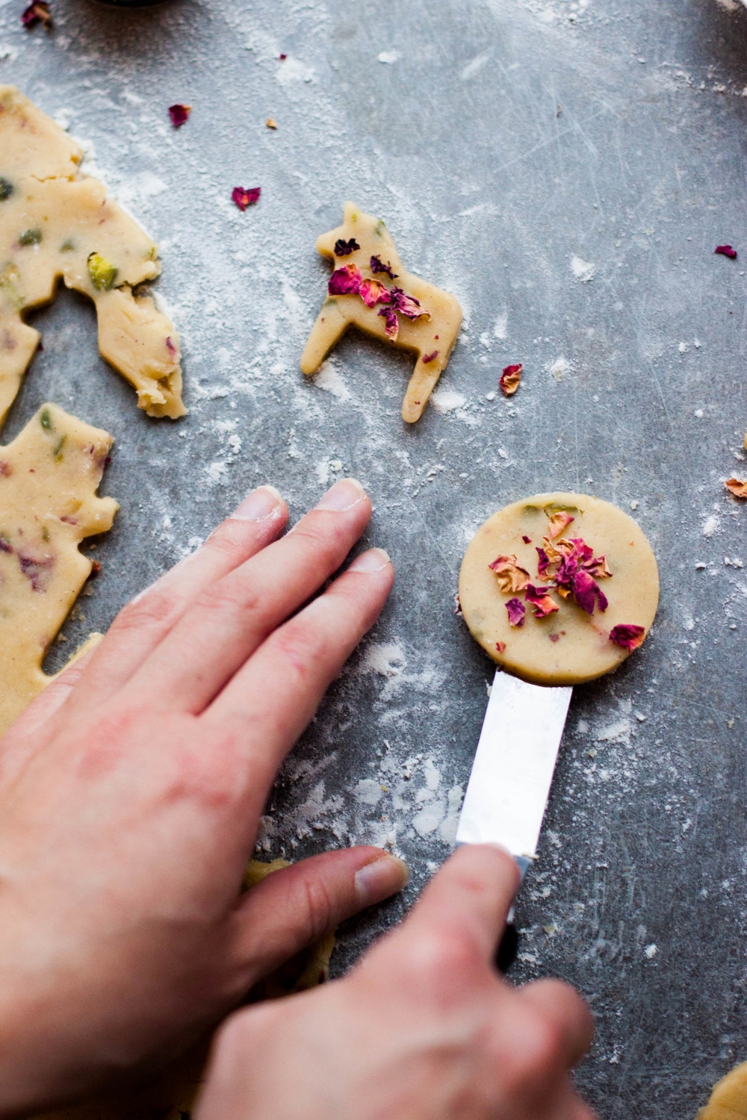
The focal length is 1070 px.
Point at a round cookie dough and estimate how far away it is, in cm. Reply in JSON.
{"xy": [569, 624], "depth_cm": 32.4}
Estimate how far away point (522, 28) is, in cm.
37.7
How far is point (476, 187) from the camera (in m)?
0.367
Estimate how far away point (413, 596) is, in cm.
34.6
